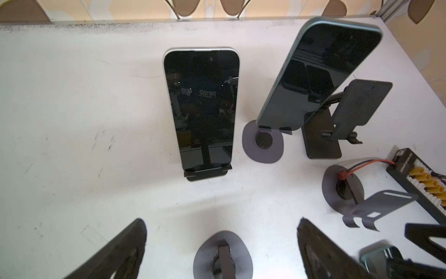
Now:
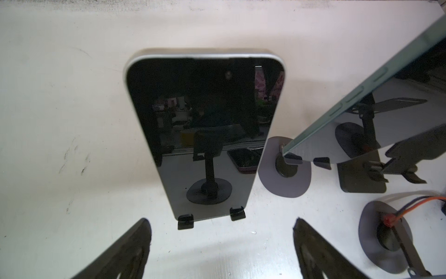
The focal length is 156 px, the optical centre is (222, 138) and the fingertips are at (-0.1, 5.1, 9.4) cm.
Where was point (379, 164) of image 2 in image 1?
[329, 132]
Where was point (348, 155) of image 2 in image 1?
[303, 123]
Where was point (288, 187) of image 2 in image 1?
[266, 156]
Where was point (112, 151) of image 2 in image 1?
[131, 133]
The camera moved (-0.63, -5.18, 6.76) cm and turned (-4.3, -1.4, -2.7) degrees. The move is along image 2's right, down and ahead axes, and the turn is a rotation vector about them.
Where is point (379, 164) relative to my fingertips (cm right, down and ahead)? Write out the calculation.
Match in image 1: (329, 132)
Lens distortion: small
Without the rotation = (329, 132) rotated by (4.3, 1.4, 2.7) degrees = (336, 125)
Parallax in x = 336 − 379 = -43 px
Pixels from centre = 336 − 222 = 114 px
Depth = (focal length × move right − pixels from centre × move ahead) / parallax = (156 × (-0.63) − 114 × 6.76) / (-43) = (-98.28 − 770.64) / (-43) = -868.92 / (-43) = 20.2 cm
Right of the camera ≈ 20.4 cm
Down from the camera ≈ 3.0 cm
From the fingertips = (right, down, depth) − fingertips = (20.4, 3.0, 20.2) − (-0.1, 5.1, 9.4) = (20.5, -2.1, 10.8) cm
Is that point where the fingertips would close? no
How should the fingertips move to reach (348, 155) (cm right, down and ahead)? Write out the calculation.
Match in image 1: (303, 123)
Lens distortion: small
Without the rotation = (303, 123) rotated by (4.3, 1.4, 2.7) degrees = (310, 115)
Parallax in y = 115 − 155 = -40 px
Pixels from centre = 115 − 138 = -23 px
Depth = (focal length × move down − pixels from centre × move ahead) / parallax = (156 × (-5.18) − (-23) × 6.76) / (-40) = (-808.08 − (-155.48)) / (-40) = -652.6 / (-40) = 16.3 cm
Right of the camera ≈ 13.2 cm
Down from the camera ≈ 1.6 cm
From the fingertips = (right, down, depth) − fingertips = (13.2, 1.6, 16.3) − (-0.1, 5.1, 9.4) = (13.3, -3.5, 6.9) cm
Is that point where the fingertips would close? no
